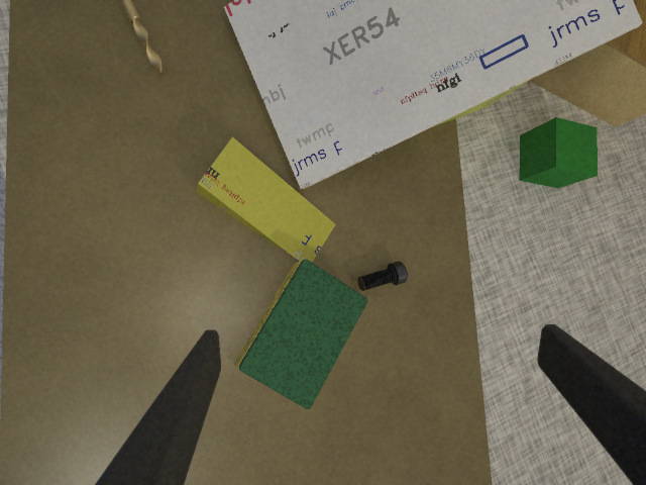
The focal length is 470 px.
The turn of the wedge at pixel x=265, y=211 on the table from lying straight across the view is 32°.
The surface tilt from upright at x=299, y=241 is 76°.
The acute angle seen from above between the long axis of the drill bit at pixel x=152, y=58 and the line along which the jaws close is 64°.
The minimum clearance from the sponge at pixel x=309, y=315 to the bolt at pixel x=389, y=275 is 0.8 centimetres.
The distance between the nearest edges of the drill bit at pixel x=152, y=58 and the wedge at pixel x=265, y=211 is 7.2 centimetres.
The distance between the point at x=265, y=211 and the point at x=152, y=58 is 14.3 centimetres.
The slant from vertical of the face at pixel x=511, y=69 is 49°.
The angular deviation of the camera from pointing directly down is 19°.
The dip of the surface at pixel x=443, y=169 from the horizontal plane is 0°.
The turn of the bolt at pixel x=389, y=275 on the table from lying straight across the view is 17°.
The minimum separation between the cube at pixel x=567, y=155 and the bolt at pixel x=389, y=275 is 15.7 centimetres.
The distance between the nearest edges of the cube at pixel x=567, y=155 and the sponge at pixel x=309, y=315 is 20.5 centimetres.
